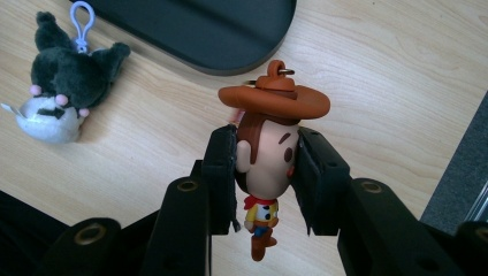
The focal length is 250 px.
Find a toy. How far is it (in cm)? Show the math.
Pixel: (74, 75)
Edge pixels: (29, 135), (93, 14)
Apparent span = √((93 − 29)² + (135 − 14)²) = 137 px
Physical span ≈ 13.6 cm
Distance = focal length × physical span ÷ apparent span = 250 × 13.6 ÷ 137 = 24.8 cm
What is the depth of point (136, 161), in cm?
28.7
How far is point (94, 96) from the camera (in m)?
0.26
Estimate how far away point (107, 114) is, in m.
0.29
